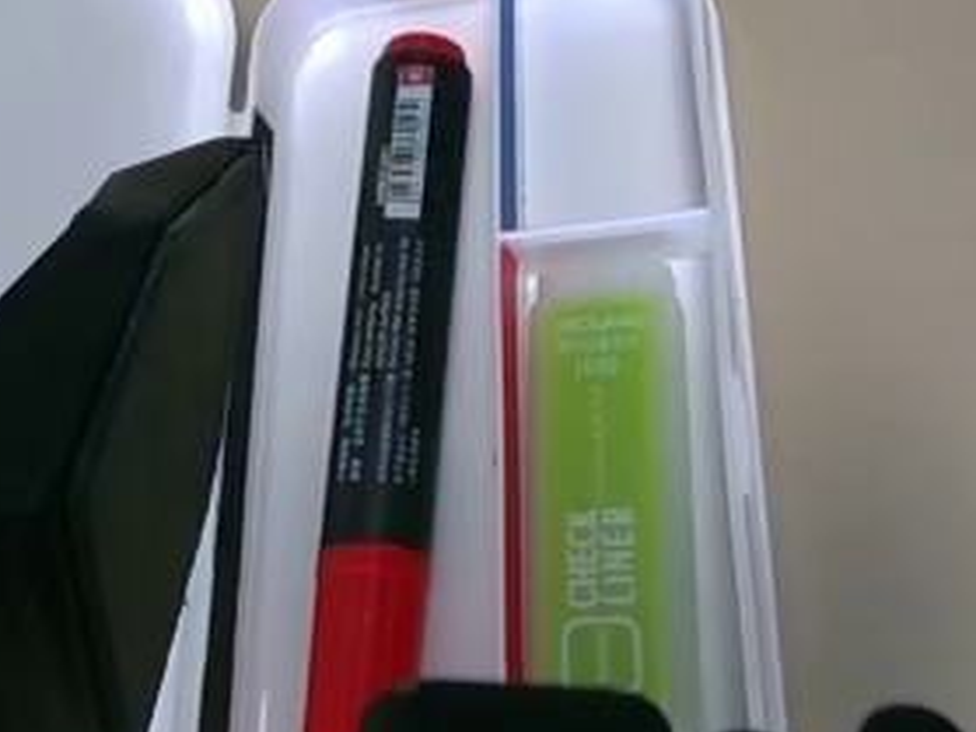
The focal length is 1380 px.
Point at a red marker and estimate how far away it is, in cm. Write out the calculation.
Pixel: (369, 369)
Endpoints: (338, 402), (442, 414)
Apparent span = √((442 - 338)² + (414 - 402)²) = 105 px
True span ≈ 1.6 cm
Depth = focal length · true span / apparent span = 1380 · 1.6 / 105 = 21.0 cm
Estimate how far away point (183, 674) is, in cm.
20.4
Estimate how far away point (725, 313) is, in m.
0.216
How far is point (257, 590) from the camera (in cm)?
21.7
